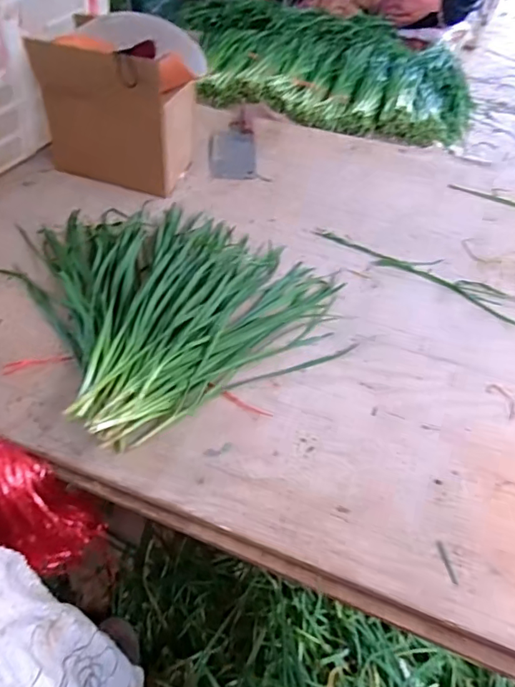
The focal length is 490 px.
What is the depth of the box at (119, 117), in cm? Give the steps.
Edge pixels: (28, 58), (195, 92)
Real size: about 28.9 cm
Apparent size = sqrt((195 - 28)^2 + (92 - 58)^2) = 170 px
Distance from the camera = focal length * real size / apparent size = 490 * 28.9 / 170 = 83.3 cm
